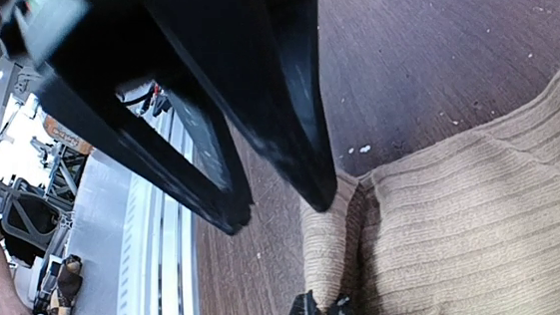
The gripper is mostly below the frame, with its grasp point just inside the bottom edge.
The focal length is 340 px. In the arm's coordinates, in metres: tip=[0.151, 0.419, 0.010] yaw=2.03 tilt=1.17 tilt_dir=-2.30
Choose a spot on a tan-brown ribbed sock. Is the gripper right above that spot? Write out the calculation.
Tan-brown ribbed sock: pixel (478, 251)
Where the gripper would land: (357, 310)
Offset right in the picture ≈ 0.045 m
Offset up in the picture ≈ 0.010 m
Picture right, in the arm's axes = (cos(yaw), sin(yaw)) = (cos(2.03), sin(2.03)) = (-0.443, 0.896)
Picture up, in the arm's axes = (-sin(yaw), cos(yaw)) = (-0.896, -0.443)
Move = offset right × picture right + offset up × picture up = 0.045 × (-0.443, 0.896) + 0.010 × (-0.896, -0.443) = (-0.029, 0.036) m
New position = tip + move = (0.151, 0.419) + (-0.029, 0.036) = (0.122, 0.455) m
Length of the move = √((-0.029)² + 0.036²) = 0.046 m
Lined up (within 0.02 m)? 0.046 ≥ 0.02, so no
